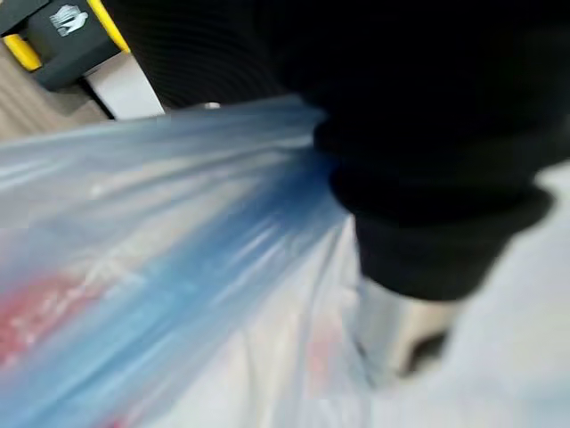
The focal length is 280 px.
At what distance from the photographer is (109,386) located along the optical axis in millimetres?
206

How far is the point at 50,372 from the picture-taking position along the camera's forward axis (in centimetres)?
19.3

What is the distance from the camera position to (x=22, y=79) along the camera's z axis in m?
0.83

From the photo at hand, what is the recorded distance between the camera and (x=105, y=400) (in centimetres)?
20.2

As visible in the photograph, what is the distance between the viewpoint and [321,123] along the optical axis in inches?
3.63

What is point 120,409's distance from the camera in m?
0.21

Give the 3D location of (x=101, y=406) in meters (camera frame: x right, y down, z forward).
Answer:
(-0.136, 0.126, 0.201)

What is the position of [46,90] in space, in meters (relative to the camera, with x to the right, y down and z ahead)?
(-0.805, -0.460, 0.915)

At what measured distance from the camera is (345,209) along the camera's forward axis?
10.1 centimetres

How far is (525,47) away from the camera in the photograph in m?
0.10

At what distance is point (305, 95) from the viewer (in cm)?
8.6

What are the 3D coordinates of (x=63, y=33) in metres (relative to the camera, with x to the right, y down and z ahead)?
(-0.691, -0.598, 0.840)
